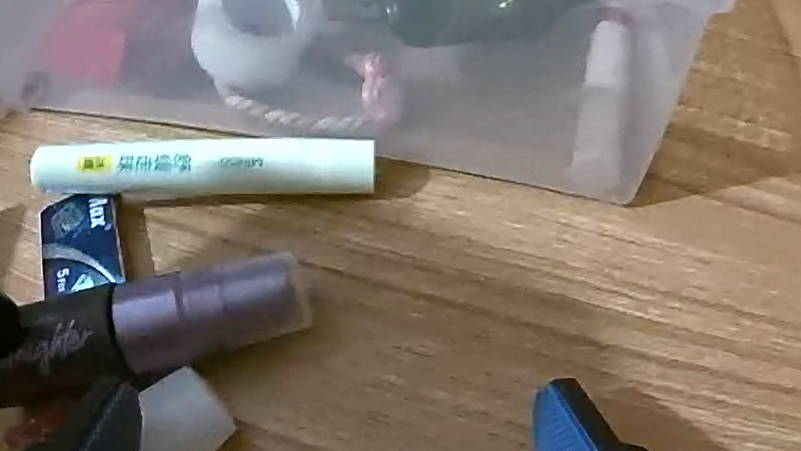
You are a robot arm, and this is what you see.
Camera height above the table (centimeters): 13
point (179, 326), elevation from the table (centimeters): 2
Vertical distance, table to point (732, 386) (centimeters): 0
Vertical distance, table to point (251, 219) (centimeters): 0
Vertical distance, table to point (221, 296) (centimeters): 2
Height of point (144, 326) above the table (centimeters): 2
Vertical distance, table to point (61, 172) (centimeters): 2
